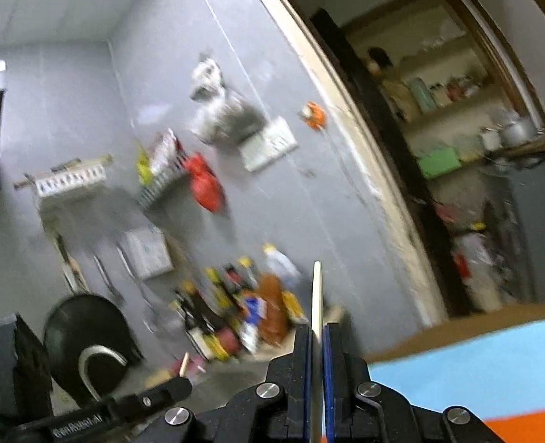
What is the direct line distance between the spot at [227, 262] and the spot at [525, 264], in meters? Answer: 1.193 m
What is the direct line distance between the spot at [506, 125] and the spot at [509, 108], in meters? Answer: 0.671 m
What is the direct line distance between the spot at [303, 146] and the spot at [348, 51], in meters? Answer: 1.022 m
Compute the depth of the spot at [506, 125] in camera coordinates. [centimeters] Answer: 94.1 cm
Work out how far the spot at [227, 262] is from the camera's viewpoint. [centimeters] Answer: 100.1 cm
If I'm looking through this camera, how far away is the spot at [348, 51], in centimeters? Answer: 137.1 cm
